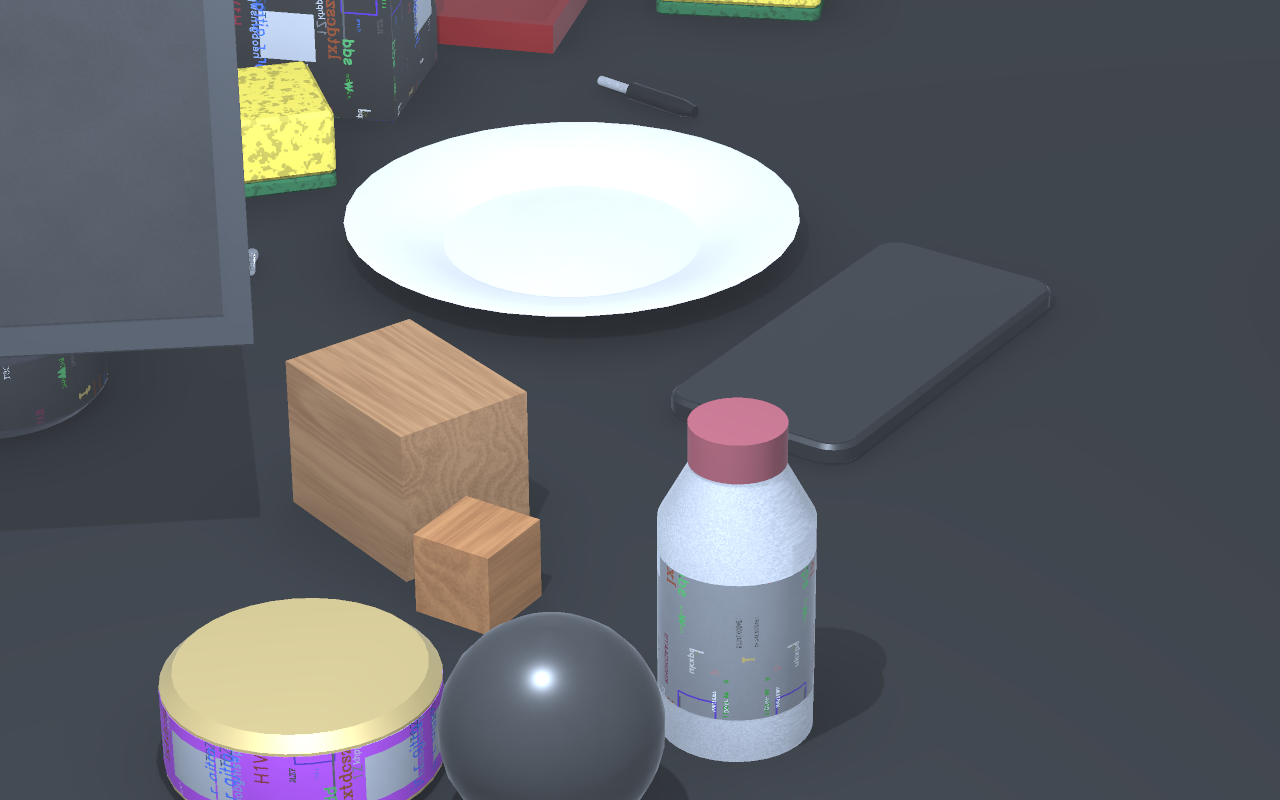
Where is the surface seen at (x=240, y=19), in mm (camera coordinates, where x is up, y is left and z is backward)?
(158, 166, -1548)

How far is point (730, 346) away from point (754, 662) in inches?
10.92

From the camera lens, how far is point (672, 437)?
4.309 ft

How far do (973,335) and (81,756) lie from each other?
0.393 metres

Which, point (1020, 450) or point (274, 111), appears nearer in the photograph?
point (1020, 450)

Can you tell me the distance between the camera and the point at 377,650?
1.123m

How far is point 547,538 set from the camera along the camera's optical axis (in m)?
1.251

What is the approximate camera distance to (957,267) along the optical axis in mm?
1414

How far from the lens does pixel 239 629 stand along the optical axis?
1.134 metres

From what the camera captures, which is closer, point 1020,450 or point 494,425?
point 494,425

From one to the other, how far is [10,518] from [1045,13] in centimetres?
59.6

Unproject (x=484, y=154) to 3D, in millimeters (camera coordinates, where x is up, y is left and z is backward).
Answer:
(99, 62, -1498)

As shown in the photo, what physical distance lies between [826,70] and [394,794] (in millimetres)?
585

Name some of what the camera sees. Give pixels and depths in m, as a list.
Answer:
- plug [652,97]: 1.564 m
- can [302,705]: 1.096 m

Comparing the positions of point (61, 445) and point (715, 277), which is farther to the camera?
point (715, 277)

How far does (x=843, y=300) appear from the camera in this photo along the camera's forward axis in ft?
4.558

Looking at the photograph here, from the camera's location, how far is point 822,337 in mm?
1363

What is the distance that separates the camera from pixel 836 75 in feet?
5.244
